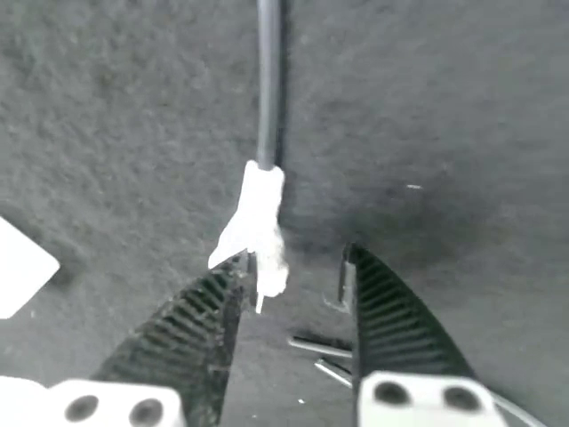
Between the white two-prong plug near x=256, y=225 and the point at x=463, y=350, the distance is 9.0 centimetres.
The camera is separated from the white two-prong plug near x=256, y=225 by 12.3 centimetres.
The distance from the camera to the point at x=140, y=341 is 9.1 centimetres.
The point at x=276, y=315 is at a depth of 15.4 centimetres.
